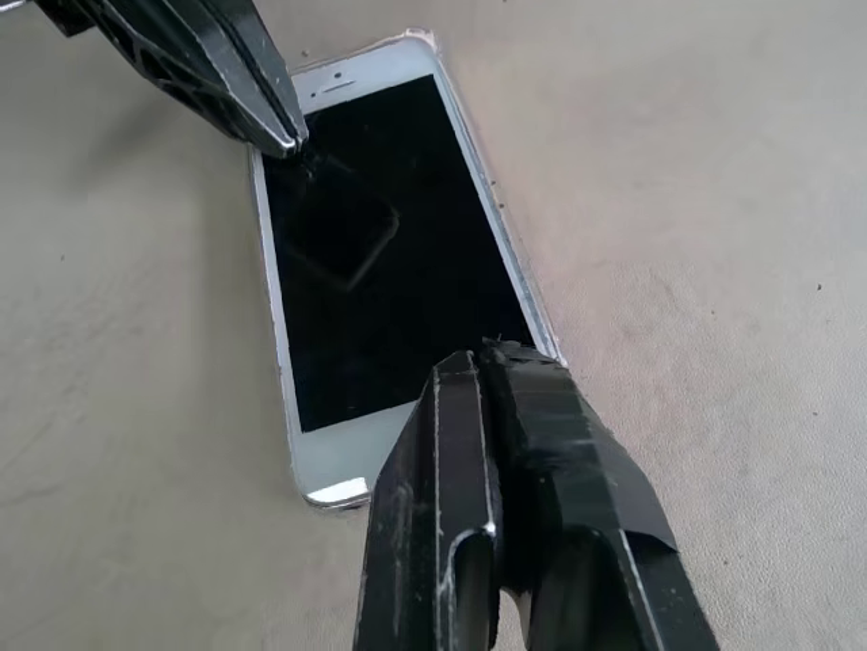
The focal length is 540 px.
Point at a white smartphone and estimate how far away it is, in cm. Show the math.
Location: (443, 285)
Endpoints: (271, 311), (502, 216)
Size in pixels = sqrt((502 - 271)^2 + (311 - 216)^2) = 250 px
True size: about 5.9 cm
Distance = focal length * true size / size in pixels = 540 * 5.9 / 250 = 12.7 cm
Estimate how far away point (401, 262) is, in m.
0.12
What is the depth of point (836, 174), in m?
0.12
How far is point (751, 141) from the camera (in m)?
0.13
